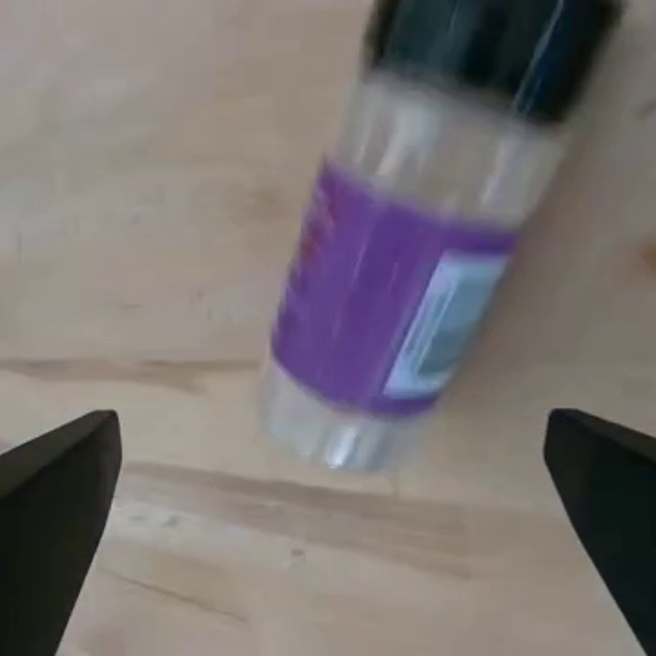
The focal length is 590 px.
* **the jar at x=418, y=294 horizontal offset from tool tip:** 1.9 centimeters right
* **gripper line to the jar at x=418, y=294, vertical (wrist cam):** 2.1 centimeters up
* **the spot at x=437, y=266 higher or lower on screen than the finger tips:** higher
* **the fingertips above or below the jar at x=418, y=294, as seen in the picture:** below
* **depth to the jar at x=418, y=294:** 12.0 centimeters
